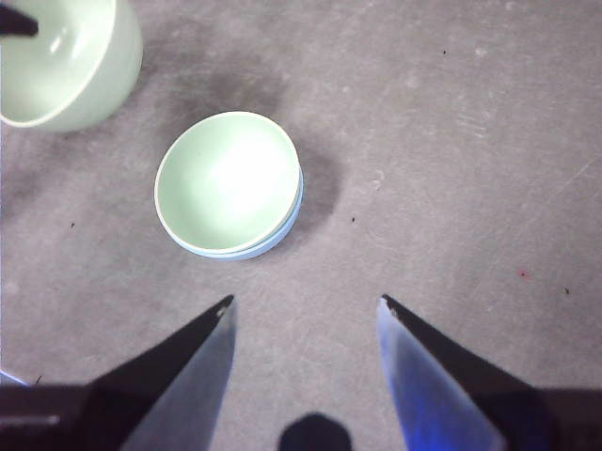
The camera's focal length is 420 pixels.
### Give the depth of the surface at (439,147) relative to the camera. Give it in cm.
44.1 centimetres

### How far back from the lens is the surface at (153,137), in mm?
496 millimetres

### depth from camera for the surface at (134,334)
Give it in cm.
39.8 centimetres

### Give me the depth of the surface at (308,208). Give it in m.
0.433 metres

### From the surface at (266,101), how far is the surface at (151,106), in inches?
5.6 inches

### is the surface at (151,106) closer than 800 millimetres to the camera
yes

